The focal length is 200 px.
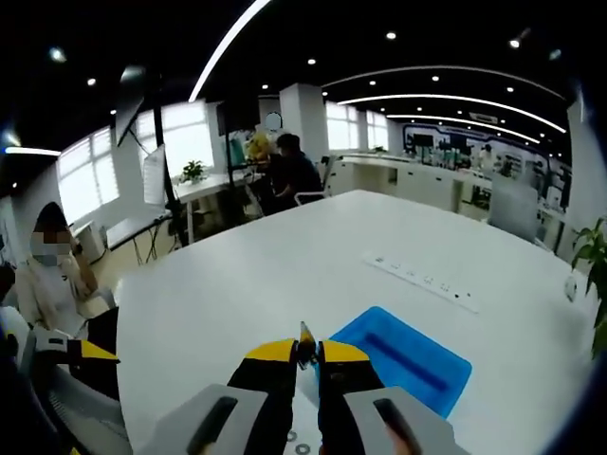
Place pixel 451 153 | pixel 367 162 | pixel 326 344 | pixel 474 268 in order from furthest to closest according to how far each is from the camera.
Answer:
pixel 451 153
pixel 367 162
pixel 474 268
pixel 326 344

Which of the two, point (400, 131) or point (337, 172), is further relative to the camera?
point (400, 131)

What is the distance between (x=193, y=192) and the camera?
1773 mm

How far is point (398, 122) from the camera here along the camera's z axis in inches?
204.87

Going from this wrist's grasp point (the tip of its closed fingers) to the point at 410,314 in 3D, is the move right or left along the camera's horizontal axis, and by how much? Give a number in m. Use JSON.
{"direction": "right", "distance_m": 0.174}

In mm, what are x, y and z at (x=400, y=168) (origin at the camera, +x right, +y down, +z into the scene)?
(1251, -991, 2312)

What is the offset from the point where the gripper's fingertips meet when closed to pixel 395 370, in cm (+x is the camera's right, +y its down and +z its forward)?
(11.3, 10.5, 8.2)

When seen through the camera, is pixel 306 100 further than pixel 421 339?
Yes

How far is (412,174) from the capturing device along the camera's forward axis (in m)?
2.214

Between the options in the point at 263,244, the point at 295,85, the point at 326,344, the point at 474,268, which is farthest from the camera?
the point at 295,85

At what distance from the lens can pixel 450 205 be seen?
1.965 m

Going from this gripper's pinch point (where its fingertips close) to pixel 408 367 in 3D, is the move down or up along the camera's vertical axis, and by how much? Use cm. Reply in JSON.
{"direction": "down", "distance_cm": 10.3}

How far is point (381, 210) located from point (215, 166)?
13.287 feet

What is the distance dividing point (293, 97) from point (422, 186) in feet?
9.901

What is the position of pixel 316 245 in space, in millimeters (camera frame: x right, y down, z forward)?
(28, 5, 538)

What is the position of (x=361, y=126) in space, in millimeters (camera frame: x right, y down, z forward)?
(1714, -3587, 5249)

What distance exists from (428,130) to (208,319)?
661.1cm

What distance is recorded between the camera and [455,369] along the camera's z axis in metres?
0.152

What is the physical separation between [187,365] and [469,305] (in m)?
0.501

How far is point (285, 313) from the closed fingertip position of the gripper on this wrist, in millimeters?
215

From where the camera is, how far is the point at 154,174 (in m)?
0.568

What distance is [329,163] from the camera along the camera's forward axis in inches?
81.12

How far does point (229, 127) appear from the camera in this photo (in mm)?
1463

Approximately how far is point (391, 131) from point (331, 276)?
6771 millimetres

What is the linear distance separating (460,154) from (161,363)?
5.504 metres

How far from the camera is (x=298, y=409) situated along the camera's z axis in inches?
6.94
